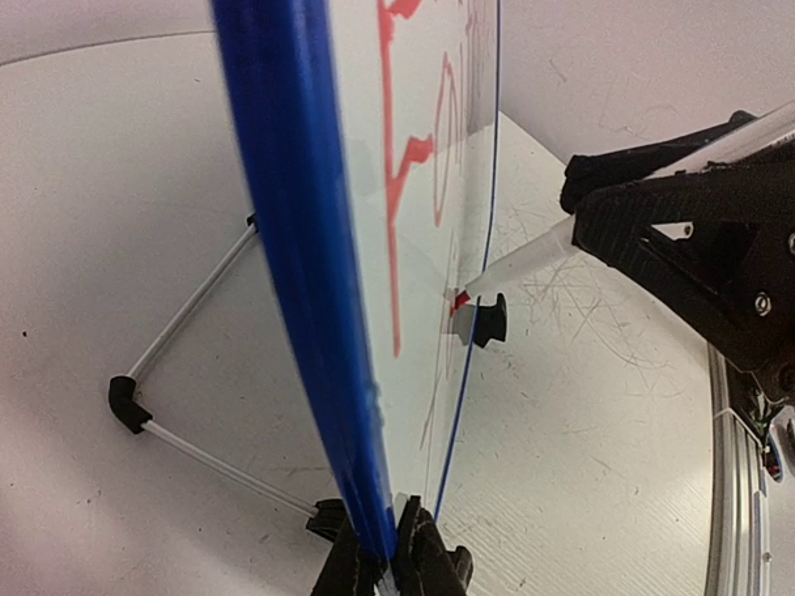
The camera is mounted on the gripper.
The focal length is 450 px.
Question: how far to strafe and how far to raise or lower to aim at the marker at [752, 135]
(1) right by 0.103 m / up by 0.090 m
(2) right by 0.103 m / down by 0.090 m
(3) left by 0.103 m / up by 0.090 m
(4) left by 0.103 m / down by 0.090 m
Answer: 1

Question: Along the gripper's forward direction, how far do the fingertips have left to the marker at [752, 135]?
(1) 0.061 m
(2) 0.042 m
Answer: 2

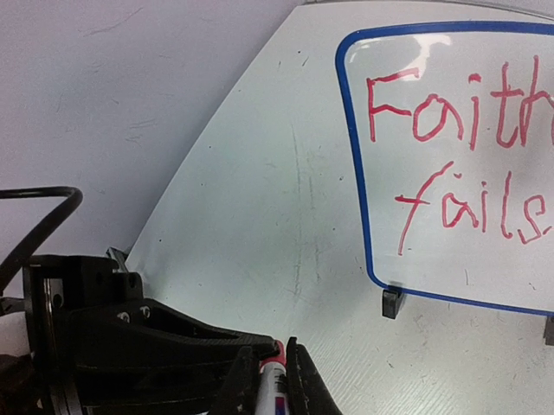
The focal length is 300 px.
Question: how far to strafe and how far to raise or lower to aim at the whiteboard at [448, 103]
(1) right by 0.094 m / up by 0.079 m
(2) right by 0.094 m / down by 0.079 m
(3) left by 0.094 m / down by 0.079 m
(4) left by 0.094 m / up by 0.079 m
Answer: 1

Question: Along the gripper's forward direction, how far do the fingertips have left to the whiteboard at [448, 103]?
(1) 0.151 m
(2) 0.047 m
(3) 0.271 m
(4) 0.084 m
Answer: 4

